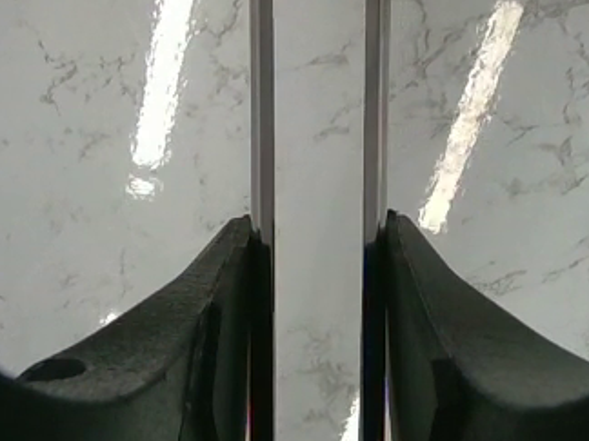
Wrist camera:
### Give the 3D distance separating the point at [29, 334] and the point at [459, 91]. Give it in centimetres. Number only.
24.7

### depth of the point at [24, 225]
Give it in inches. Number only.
13.7

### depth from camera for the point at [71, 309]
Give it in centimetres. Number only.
37.0

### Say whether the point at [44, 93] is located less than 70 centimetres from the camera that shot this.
yes

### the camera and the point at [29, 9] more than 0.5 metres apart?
no

